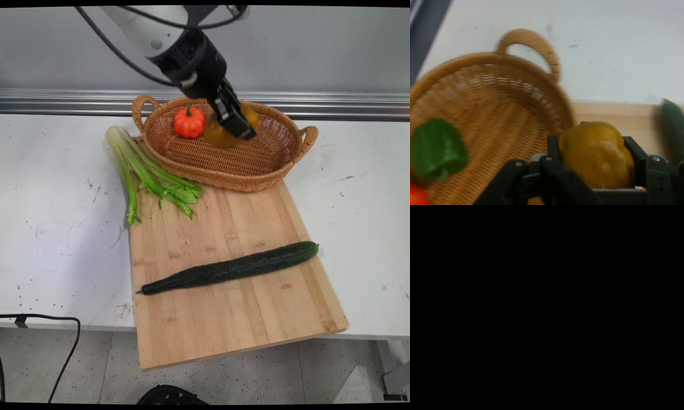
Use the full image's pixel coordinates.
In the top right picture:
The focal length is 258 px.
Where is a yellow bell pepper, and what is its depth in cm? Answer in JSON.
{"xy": [596, 154], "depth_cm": 14.6}
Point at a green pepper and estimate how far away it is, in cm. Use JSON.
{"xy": [437, 149], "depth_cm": 35.0}
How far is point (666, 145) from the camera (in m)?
0.401
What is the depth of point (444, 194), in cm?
38.1
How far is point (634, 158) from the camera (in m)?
0.151
